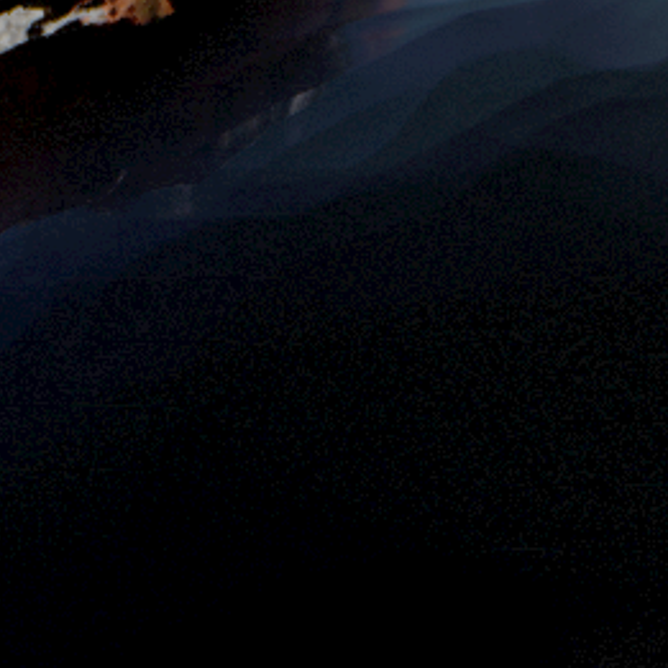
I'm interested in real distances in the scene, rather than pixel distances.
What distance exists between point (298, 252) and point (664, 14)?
8648 millimetres

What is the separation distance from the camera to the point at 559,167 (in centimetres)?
1224

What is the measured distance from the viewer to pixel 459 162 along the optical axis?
12.8 m

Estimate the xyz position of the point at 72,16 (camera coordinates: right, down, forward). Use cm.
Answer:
(-667, -799, 2121)

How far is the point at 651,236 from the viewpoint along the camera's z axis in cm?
1069

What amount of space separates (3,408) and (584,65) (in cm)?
1090

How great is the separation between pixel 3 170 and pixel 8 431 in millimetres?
7229

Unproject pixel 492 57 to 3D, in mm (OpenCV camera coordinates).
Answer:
(2817, -4917, 15259)

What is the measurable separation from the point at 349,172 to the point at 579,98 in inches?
155

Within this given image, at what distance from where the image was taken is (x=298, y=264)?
37.6 ft

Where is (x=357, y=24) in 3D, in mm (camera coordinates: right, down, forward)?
(436, -6351, 17512)

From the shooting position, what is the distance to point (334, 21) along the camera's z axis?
1784 cm

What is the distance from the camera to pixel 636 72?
1394cm

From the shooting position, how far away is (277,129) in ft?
48.1

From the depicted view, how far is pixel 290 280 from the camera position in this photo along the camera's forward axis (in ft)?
36.8

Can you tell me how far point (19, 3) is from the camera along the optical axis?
22.8 metres
